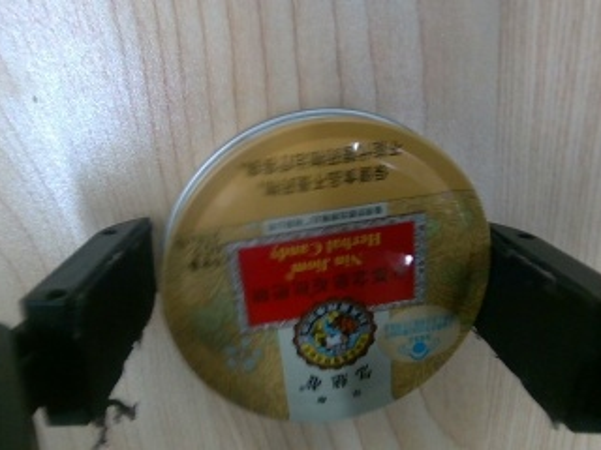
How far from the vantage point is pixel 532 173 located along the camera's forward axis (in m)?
0.113

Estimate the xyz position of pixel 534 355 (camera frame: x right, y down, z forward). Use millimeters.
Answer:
(42, 24, 77)

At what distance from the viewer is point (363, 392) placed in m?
0.097

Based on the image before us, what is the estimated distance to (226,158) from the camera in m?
0.077

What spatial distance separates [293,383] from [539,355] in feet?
0.161

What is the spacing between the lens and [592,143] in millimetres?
113

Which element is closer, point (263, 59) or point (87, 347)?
point (87, 347)

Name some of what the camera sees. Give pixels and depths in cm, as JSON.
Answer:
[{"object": "round gold tin", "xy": [327, 269], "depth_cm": 8.5}]

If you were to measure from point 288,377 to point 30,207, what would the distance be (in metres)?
0.072

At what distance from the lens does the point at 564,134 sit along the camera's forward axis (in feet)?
0.363

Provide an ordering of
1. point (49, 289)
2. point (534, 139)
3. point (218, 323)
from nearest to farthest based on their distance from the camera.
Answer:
1. point (49, 289)
2. point (218, 323)
3. point (534, 139)

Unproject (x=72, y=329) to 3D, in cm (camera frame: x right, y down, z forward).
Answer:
(-3.5, 1.6, 5.9)

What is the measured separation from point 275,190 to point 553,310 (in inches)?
2.04

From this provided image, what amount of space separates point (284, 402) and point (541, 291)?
58mm

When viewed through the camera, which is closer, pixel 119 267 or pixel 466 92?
pixel 119 267

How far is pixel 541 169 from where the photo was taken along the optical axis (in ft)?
0.371

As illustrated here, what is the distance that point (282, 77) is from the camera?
0.093 m

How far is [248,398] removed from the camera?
93 mm
